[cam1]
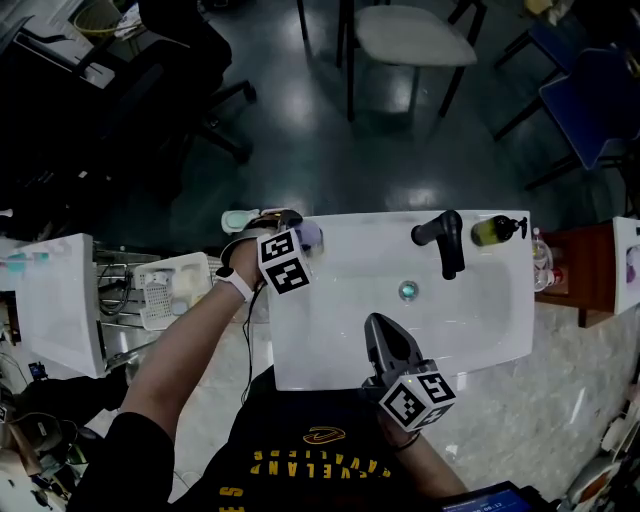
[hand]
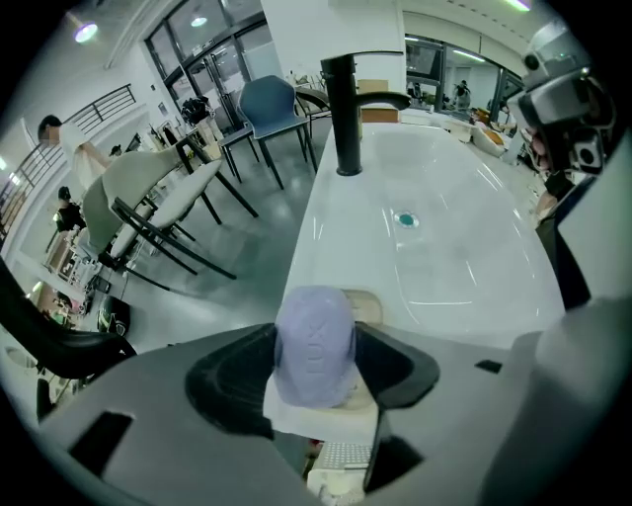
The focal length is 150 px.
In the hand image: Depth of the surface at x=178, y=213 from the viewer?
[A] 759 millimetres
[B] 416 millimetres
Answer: [B]
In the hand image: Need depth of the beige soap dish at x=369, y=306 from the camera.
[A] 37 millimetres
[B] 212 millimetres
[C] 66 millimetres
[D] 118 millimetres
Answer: [D]
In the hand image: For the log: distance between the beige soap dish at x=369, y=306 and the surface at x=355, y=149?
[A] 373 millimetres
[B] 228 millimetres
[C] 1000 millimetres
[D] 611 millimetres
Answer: [B]
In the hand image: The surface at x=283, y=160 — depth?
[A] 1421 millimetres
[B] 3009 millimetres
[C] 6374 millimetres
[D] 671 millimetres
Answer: [A]
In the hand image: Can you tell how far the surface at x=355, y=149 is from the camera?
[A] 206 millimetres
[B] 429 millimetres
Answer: [A]
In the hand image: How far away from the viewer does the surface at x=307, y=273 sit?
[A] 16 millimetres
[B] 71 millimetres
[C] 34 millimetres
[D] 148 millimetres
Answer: [D]
